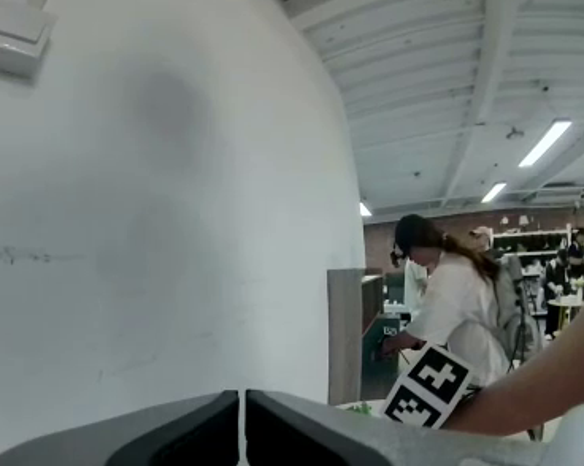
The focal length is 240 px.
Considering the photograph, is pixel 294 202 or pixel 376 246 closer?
pixel 294 202

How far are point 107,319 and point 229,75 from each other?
0.615 meters

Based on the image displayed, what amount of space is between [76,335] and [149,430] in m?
0.245

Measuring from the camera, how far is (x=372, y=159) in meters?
3.290

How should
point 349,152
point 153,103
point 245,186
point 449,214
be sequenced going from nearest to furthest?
point 153,103
point 245,186
point 349,152
point 449,214

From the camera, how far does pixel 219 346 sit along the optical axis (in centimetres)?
39.4

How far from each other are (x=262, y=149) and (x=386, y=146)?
2806 millimetres

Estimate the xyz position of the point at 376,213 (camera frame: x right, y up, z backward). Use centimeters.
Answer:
(192.3, 47.2, -551.6)

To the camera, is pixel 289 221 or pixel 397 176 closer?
pixel 289 221

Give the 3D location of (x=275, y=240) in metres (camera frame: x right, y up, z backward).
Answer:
(-0.043, -0.018, -0.634)

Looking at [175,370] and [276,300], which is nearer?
[175,370]

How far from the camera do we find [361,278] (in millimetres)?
930

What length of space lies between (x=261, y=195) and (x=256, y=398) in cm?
54.4

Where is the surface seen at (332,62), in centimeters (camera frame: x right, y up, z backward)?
(34.9, 131.7, -173.8)

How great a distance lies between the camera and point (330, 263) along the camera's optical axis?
3.428 ft

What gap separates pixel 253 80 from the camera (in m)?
0.668

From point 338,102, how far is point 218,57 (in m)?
1.553

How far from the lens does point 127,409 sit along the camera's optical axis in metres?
0.214

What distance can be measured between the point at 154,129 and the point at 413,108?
105.61 inches

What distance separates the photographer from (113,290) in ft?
0.797

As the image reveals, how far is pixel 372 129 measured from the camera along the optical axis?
265.7cm

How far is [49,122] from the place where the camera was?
19.5 cm

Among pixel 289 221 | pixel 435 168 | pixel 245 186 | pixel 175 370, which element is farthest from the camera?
pixel 435 168
